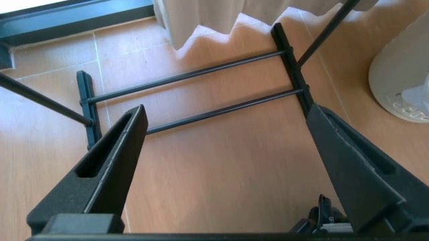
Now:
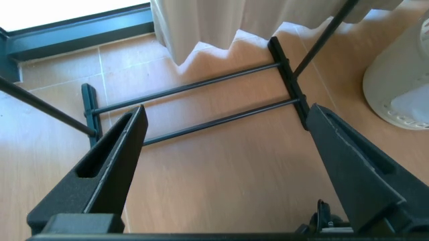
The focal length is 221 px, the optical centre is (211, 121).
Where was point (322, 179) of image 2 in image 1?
[323, 171]
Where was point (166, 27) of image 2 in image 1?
[165, 10]
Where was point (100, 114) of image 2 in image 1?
[97, 103]
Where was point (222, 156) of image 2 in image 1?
[222, 148]
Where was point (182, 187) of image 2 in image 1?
[181, 178]
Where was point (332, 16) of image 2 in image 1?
[341, 3]
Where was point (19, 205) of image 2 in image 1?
[16, 194]
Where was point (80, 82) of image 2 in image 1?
[75, 69]
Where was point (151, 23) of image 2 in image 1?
[151, 6]
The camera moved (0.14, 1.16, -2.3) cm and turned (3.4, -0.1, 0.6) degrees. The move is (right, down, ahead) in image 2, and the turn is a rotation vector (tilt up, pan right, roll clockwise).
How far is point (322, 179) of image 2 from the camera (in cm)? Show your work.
Match in image 1: (323, 171)
Lens distortion: small
Without the rotation = (323, 171) rotated by (-3.4, 0.1, -0.6) degrees = (326, 184)
Disparity in y = 184 - 179 = 5 px, too small to triangulate
Depth by eye ≈ 77.8 cm
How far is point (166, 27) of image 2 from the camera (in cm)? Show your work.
Match in image 1: (165, 10)
Lens distortion: small
Without the rotation = (165, 10) rotated by (-3.4, 0.1, -0.6) degrees = (166, 26)
Disparity in y = 26 - 27 = -1 px, too small to triangulate
Depth by eye ≈ 67.7 cm
